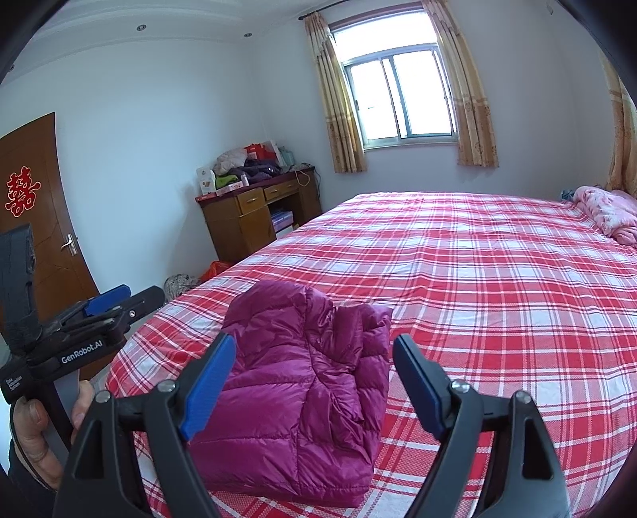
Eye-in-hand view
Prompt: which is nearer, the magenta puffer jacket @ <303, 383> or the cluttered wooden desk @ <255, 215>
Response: the magenta puffer jacket

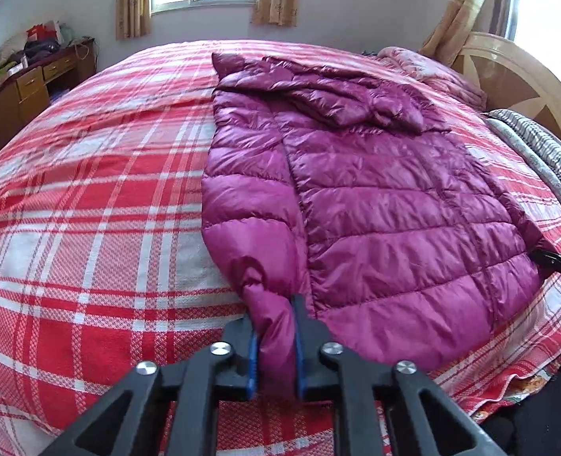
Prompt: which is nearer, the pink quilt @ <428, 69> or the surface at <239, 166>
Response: the surface at <239, 166>

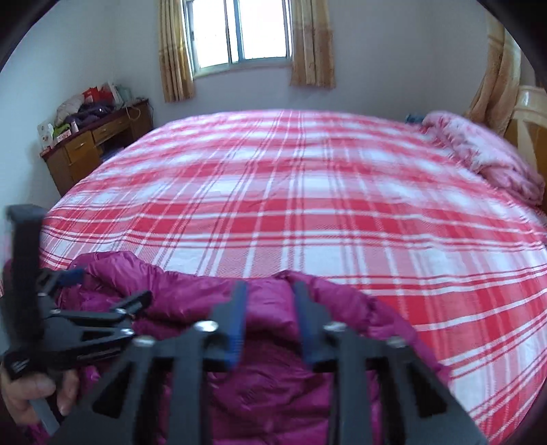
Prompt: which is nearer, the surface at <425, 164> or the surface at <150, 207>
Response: the surface at <150, 207>

